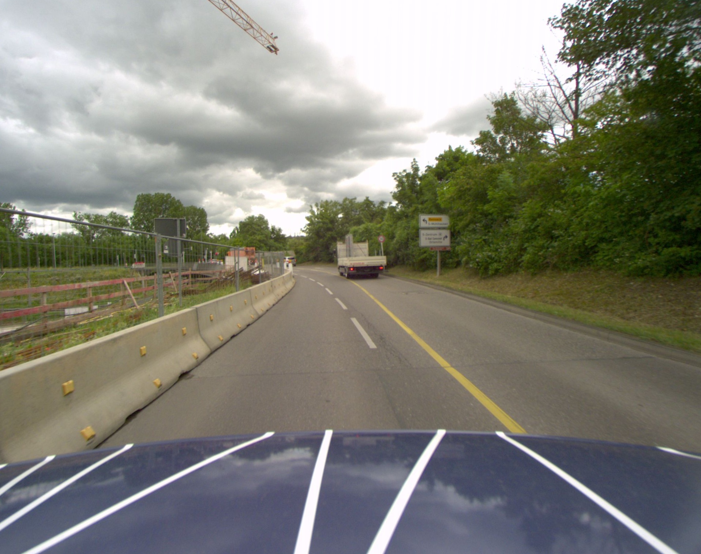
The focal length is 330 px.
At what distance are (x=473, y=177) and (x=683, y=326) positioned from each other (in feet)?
35.6

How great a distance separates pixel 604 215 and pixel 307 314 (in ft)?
27.0

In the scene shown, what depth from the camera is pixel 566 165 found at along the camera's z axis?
1143 centimetres

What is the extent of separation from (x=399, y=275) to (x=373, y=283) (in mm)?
5051

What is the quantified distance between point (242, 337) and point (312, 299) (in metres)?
6.50

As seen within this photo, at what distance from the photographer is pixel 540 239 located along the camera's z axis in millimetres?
12471

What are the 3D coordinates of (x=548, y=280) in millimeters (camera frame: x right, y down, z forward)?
(6321, 79, 11222)

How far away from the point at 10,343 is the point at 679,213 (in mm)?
14340

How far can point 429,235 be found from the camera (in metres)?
19.2

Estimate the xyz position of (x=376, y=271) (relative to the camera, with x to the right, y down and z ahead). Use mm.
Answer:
(1607, -366, 21801)

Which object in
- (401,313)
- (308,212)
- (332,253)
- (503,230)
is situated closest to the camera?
(401,313)

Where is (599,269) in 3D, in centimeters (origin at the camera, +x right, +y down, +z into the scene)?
(688, -24, 975)

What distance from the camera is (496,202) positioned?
14815 millimetres

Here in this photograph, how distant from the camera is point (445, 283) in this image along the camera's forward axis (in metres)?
16.4

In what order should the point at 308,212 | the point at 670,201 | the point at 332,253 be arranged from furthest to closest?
1. the point at 308,212
2. the point at 332,253
3. the point at 670,201

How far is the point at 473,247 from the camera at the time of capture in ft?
52.7

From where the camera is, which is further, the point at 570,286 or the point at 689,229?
the point at 570,286

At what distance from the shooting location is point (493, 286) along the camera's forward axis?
13712 millimetres

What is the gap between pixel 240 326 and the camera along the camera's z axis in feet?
25.2

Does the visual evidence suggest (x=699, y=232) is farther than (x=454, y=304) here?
No

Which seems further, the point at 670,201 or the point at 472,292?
the point at 472,292

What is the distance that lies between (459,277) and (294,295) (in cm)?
839

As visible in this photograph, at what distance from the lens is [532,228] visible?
1228 centimetres
